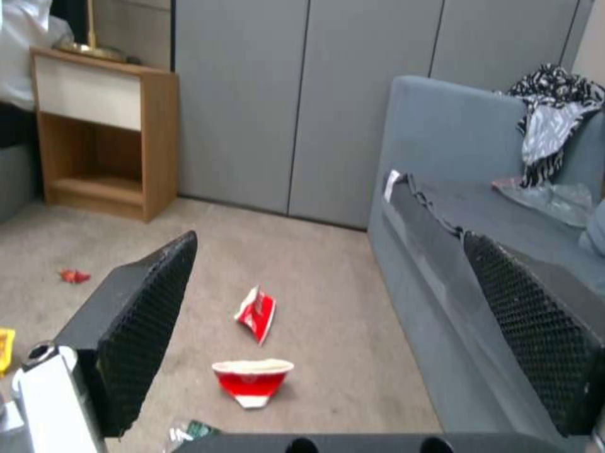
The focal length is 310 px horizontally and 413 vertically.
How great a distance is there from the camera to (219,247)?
1215mm

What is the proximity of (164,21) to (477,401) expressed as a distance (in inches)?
61.07

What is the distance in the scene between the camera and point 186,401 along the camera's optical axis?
63.1 cm

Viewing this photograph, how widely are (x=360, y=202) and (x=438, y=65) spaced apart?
0.597m

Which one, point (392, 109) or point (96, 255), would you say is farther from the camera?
point (392, 109)

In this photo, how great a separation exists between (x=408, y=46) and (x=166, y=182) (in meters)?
1.215

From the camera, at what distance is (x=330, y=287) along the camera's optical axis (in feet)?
3.640

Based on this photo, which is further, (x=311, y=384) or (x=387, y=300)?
(x=387, y=300)

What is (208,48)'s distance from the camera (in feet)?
4.648

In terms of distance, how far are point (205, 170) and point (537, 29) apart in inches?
64.91

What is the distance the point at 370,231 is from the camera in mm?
1378

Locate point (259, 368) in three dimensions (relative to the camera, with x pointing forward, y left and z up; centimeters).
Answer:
(64.2, 8.9, -22.4)

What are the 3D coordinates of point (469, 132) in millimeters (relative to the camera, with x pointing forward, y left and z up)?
(1316, -721, 303)

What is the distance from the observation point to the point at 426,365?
77.5 centimetres

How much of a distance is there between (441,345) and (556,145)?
95.1cm

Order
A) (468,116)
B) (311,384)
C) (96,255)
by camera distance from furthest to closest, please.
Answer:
(468,116) > (96,255) > (311,384)

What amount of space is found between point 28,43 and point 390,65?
1.413m

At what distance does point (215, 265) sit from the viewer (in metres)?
1.094

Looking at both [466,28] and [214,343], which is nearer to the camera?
[214,343]

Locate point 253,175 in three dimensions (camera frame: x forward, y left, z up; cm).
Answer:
(159.6, 25.1, 19.4)

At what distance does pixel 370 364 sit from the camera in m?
0.815

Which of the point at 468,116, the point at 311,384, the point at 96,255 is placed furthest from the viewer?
the point at 468,116

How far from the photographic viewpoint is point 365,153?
1.538 meters
